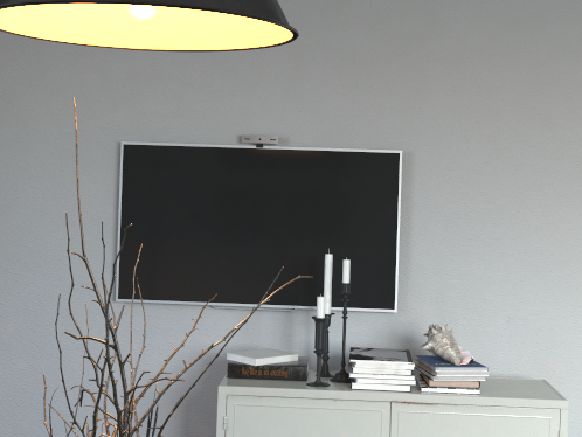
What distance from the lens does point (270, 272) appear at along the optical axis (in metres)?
3.91

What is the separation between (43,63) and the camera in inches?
156

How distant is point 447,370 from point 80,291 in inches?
56.9

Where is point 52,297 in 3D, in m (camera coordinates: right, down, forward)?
(-0.92, 0.30, 3.99)

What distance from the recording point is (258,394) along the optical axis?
3.44 metres

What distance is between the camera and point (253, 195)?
3.91 meters

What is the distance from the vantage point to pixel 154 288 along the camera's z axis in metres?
3.93

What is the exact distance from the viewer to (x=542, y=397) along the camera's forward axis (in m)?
3.44

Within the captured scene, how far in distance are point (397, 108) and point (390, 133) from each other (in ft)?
0.33

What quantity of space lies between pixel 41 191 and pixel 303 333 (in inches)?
45.0

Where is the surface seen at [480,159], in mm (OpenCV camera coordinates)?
(716, -223, 3899)

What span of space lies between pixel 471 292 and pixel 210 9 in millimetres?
2668

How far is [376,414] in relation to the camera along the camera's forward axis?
3425 millimetres

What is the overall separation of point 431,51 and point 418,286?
35.0 inches

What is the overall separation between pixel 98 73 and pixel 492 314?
1757mm

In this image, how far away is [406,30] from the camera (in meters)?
3.90

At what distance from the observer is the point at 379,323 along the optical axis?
3.94 m

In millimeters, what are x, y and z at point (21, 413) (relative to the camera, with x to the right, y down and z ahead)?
(-1035, 746, 4013)
